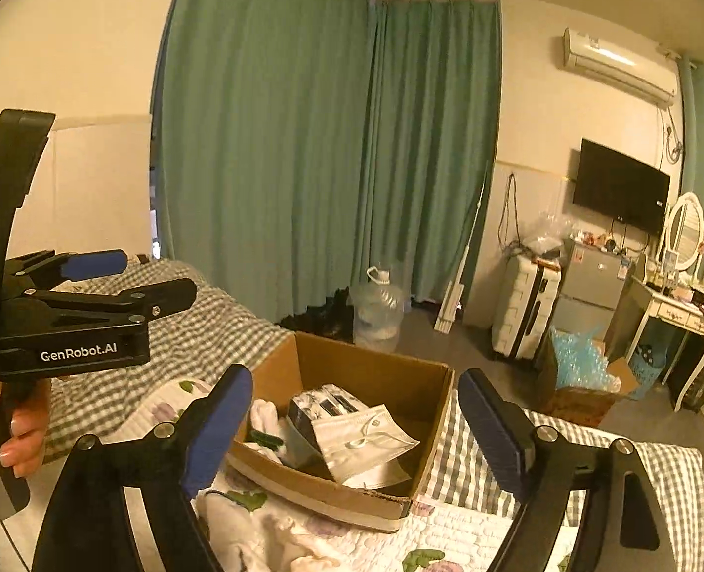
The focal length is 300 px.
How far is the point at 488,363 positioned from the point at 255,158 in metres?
1.664

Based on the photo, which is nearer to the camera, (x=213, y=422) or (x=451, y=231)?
(x=213, y=422)

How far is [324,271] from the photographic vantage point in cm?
200.8

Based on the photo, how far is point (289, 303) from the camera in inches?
69.20

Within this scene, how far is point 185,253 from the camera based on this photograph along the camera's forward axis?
1.048m

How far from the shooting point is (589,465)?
55mm

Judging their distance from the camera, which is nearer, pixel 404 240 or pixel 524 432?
pixel 524 432

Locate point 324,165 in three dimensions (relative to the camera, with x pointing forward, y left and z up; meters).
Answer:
(1.688, 0.161, 0.708)

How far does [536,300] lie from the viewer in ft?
4.651

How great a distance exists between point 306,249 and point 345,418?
1.524 metres

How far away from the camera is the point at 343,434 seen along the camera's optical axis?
28.8 centimetres

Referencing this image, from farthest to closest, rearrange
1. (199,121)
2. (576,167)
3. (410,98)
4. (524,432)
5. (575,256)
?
1. (410,98)
2. (576,167)
3. (575,256)
4. (199,121)
5. (524,432)

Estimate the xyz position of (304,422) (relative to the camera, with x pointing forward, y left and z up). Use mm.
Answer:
(329, 57, -160)

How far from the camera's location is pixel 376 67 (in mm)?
1767

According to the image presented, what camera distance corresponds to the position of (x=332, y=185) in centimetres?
182.4

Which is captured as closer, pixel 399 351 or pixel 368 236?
pixel 399 351

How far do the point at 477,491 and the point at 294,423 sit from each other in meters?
0.249

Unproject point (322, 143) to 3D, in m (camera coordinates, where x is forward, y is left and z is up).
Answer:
(1.603, 0.168, 0.810)

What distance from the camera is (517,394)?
1386mm

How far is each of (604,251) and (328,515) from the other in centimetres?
173.7

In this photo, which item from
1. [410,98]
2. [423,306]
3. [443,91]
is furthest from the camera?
[423,306]

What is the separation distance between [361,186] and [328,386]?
1.918 m

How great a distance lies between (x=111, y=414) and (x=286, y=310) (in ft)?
4.657
